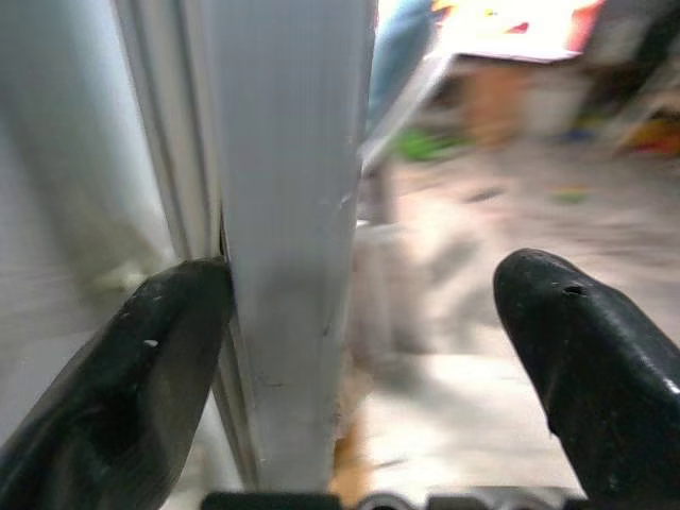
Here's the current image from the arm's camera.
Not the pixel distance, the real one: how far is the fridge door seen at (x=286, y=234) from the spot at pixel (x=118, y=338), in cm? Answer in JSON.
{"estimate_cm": 3.8}
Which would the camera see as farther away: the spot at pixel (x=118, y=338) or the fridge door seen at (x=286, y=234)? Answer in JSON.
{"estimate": "fridge door seen at (x=286, y=234)"}
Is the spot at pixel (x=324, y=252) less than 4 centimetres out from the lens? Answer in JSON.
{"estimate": false}
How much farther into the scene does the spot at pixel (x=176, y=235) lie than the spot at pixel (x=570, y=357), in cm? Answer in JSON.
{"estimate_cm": 3.2}
